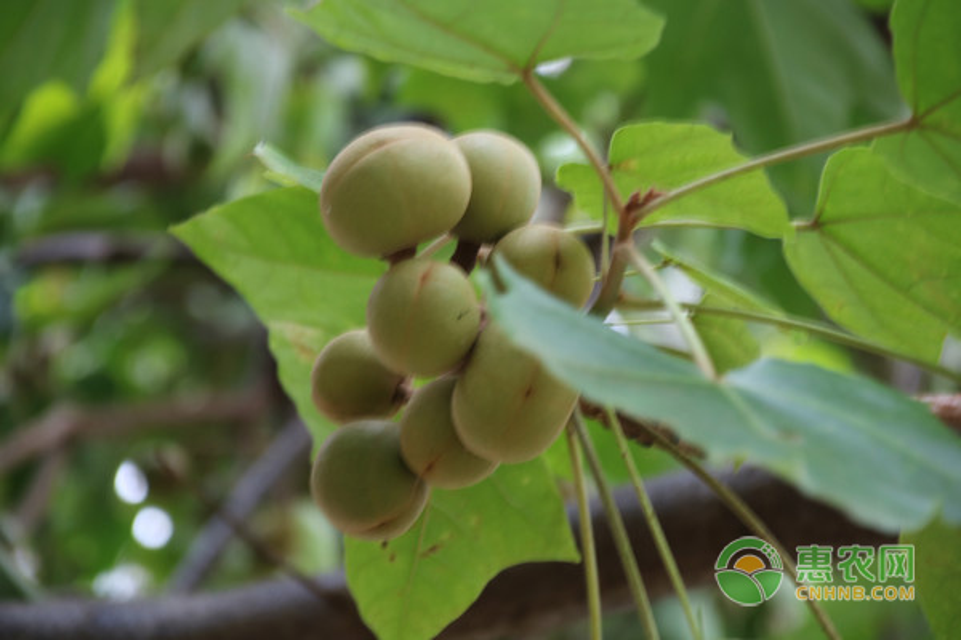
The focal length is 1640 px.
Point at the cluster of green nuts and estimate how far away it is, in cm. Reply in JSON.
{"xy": [433, 327], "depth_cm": 51.8}
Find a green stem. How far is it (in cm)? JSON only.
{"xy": [780, 159], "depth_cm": 54.6}
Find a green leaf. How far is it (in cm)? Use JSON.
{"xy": [285, 277], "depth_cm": 63.8}
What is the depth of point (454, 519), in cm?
62.6
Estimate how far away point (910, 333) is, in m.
0.608
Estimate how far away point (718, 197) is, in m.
0.582
